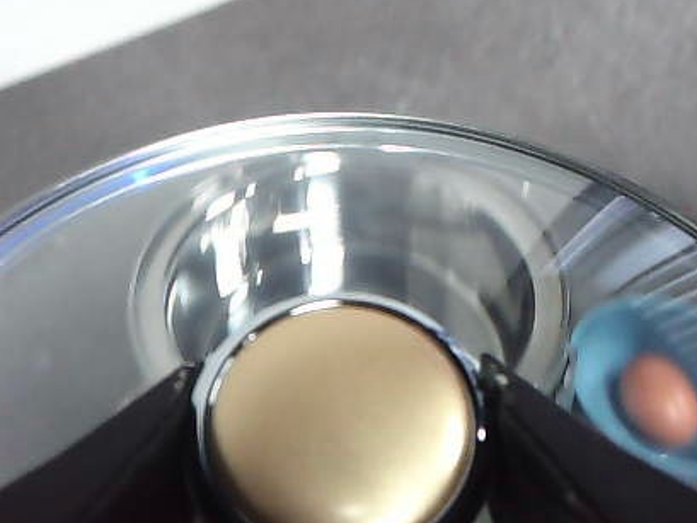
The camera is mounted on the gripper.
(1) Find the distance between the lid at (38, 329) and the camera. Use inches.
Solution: 7.3 in
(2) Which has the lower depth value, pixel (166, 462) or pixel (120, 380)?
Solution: pixel (166, 462)
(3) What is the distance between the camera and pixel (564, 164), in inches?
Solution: 7.7 in
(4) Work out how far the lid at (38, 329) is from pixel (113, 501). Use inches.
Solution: 4.3 in
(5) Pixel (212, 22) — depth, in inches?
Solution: 33.2 in
